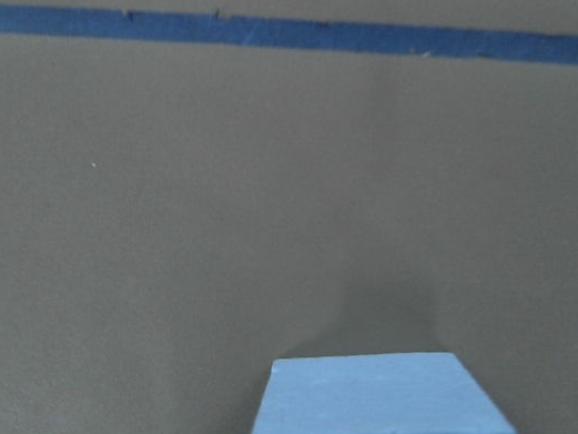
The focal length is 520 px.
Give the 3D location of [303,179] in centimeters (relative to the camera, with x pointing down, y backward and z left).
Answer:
(-1.3, -17.3, -0.5)

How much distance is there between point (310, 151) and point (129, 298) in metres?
0.078

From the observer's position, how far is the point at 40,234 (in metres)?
0.179

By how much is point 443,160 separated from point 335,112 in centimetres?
3.9

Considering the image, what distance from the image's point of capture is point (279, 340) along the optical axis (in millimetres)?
174

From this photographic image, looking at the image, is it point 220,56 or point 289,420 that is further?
point 220,56

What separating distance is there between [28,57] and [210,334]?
11.2 cm

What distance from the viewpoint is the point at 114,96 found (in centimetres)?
17.7

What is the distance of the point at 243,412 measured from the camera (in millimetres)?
175

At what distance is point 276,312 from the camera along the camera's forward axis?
174 millimetres

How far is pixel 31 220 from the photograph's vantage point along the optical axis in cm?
17.9

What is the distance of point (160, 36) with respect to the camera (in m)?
0.175

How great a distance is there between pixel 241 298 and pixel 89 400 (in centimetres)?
6.2

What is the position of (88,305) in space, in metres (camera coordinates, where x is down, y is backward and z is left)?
(0.030, -0.178, 0.068)

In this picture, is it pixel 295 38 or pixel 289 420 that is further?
pixel 295 38

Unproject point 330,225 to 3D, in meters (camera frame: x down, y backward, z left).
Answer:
(0.003, -0.172, -0.014)

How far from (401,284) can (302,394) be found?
0.053 meters

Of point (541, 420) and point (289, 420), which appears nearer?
point (289, 420)

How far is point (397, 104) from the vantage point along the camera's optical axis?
0.170m

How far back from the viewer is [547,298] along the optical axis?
167 millimetres

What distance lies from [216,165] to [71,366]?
0.084 metres
